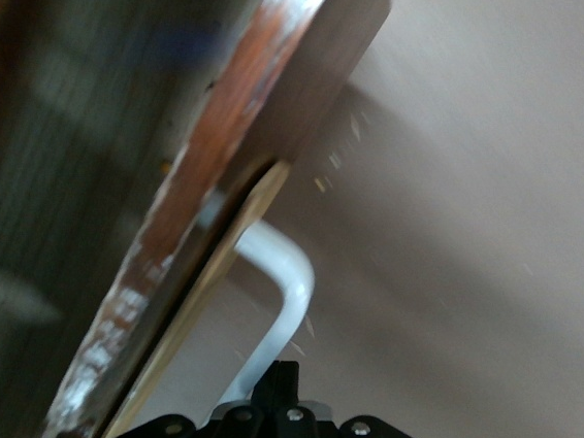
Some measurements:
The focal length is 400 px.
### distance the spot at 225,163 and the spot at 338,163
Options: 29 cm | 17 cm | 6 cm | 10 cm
17 cm

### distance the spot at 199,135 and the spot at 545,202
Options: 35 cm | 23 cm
23 cm

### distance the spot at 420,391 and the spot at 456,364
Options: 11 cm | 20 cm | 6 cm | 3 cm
3 cm

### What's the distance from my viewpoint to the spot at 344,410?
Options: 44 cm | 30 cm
30 cm

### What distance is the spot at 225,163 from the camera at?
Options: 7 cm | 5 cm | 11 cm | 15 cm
11 cm

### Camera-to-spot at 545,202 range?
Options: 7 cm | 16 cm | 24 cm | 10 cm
24 cm

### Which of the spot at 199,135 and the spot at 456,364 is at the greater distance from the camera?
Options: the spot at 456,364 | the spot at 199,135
the spot at 456,364

